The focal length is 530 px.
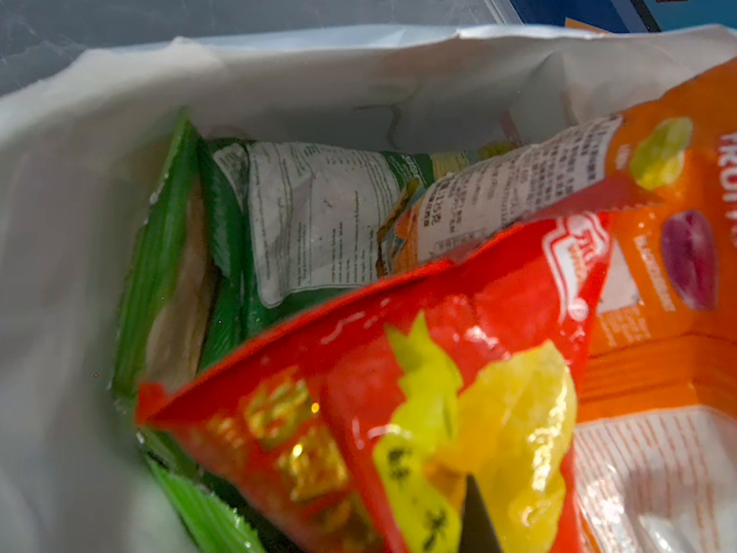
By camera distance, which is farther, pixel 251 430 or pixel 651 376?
pixel 651 376

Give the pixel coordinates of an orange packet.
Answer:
(727, 250)

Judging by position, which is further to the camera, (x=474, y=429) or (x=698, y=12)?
(x=698, y=12)

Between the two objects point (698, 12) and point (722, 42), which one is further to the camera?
point (698, 12)

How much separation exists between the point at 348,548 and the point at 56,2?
1.197 feet

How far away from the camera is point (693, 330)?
0.310ft

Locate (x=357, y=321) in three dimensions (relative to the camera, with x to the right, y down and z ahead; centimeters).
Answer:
(-0.1, 0.5, 7.5)

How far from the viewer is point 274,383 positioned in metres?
0.07

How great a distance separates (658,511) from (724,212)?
6.0 cm

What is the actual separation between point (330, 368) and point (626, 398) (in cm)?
6.6

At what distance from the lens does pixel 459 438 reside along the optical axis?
7.6 cm

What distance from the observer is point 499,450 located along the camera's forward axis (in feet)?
0.26

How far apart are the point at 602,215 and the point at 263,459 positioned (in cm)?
6.5

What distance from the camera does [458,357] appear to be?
7.7 cm

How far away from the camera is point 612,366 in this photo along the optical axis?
10.4cm

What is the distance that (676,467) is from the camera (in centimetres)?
10.5

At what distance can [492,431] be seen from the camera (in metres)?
0.08

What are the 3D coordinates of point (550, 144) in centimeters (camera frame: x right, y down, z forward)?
(4.1, -2.8, 11.3)
